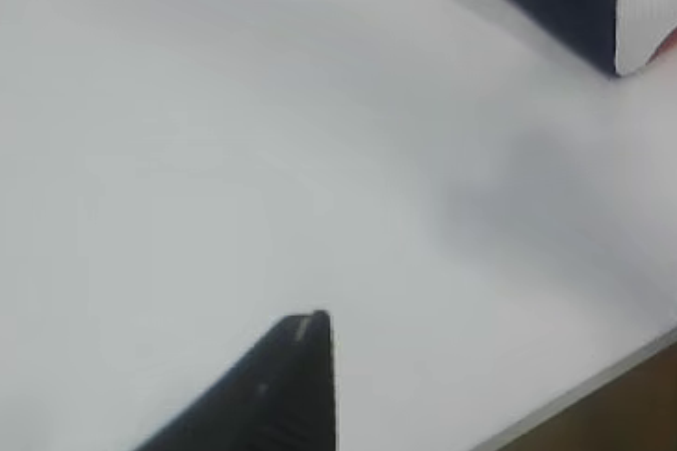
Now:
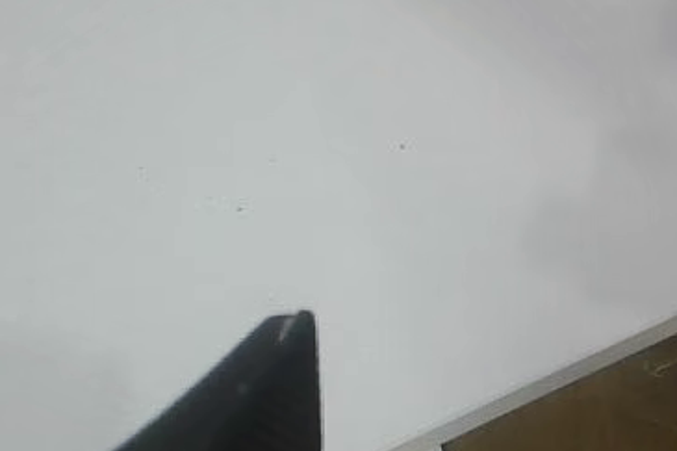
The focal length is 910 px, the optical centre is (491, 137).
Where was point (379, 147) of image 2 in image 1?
[220, 256]
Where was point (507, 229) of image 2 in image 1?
[355, 335]
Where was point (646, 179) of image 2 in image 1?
[493, 272]
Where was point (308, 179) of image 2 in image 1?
[144, 295]
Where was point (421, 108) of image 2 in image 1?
[264, 211]
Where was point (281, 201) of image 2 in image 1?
[113, 322]
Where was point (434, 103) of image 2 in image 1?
[278, 204]
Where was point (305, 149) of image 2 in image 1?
[139, 263]
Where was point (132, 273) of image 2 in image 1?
out of view
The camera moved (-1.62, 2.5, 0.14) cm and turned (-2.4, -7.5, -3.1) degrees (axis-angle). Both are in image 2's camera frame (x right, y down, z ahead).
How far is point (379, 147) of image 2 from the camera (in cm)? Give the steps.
Match in image 1: (220, 256)
Lens distortion: small
Corrected for the turn = (220, 256) rotated by (2.4, 7.5, 3.1) degrees = (342, 203)
Shift in y = 203 - 147 = 56 px
Pixels from centre = 203 - 137 = 66 px
Depth = (focal length * move down - pixels from centre * move ahead) / shift = (910 * 2.5 - 66 * 0.14) / 56 = (2275 - 9.24) / 56 = 2265.76 / 56 = 40.5 cm
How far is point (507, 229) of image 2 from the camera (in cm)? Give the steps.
Match in image 1: (355, 335)
Lens distortion: small
Corrected for the turn = (355, 335) rotated by (2.4, 7.5, 3.1) degrees = (466, 289)
Shift in y = 289 - 229 = 60 px
Pixels from centre = 289 - 137 = 152 px
Depth = (focal length * move down - pixels from centre * move ahead) / shift = (910 * 2.5 - 152 * 0.14) / 60 = (2275 - 21.28) / 60 = 2253.72 / 60 = 37.6 cm
